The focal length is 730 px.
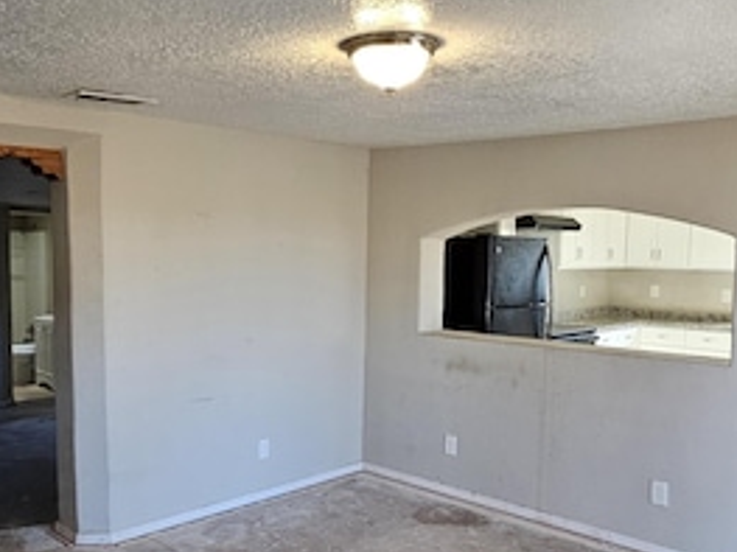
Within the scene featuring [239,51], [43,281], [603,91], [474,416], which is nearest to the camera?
[239,51]

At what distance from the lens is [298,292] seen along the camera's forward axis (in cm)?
463

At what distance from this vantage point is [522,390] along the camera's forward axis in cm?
433

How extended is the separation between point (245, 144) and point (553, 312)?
3252 mm

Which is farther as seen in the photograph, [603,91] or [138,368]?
[138,368]

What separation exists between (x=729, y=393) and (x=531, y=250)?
1895mm

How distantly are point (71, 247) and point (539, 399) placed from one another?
8.88 ft

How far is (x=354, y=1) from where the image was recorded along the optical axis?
2001mm

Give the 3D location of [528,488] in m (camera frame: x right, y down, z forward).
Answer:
(0.93, 1.27, 4.28)

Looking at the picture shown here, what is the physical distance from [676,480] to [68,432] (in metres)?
3.13

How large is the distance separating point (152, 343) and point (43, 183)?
3.84m

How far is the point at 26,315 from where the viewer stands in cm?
908

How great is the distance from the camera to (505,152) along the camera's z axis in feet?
14.5

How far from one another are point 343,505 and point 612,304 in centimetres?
399

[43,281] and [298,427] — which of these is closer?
[298,427]

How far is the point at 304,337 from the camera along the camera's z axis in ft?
15.3

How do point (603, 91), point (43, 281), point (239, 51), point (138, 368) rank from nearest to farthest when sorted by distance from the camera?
point (239, 51)
point (603, 91)
point (138, 368)
point (43, 281)

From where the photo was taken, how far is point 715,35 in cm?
230

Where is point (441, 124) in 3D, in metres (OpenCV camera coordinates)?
(0.37, -0.78, 3.94)

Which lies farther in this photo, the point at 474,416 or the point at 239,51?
the point at 474,416

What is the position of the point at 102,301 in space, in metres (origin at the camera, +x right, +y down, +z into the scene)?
(-1.36, 0.14, 3.63)

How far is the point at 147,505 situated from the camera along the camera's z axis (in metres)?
3.85

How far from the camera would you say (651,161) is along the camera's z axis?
12.6 ft
